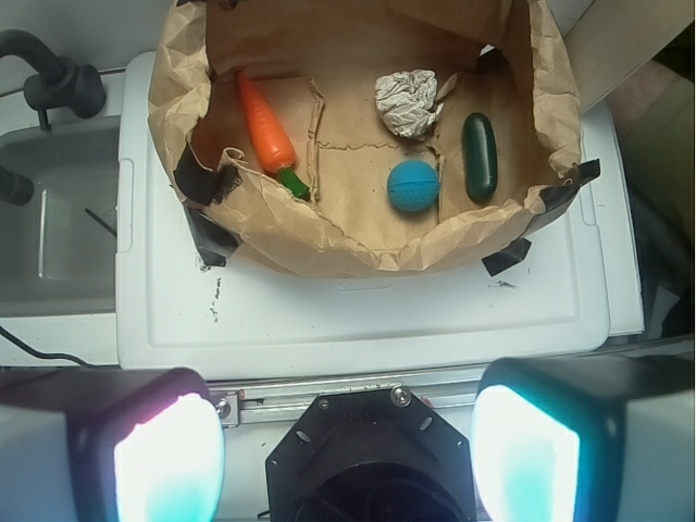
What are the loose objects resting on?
Brown paper or cardboard
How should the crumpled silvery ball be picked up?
Gently, so it isn't crushed
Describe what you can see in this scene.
An open brown paper bag or paper-lined box, patched with black tape, sits on a white surface and holds an orange carrot, a crumpled silvery ball, a blue ball and a dark green, rounded object. A grey sink with a dark faucet is on the left. Two brightly glowing gripper fingers show at the bottom of the view.
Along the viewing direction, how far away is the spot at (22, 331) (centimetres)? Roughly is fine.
31 cm
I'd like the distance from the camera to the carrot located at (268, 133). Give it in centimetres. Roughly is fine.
28 cm
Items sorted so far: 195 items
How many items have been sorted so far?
195 items
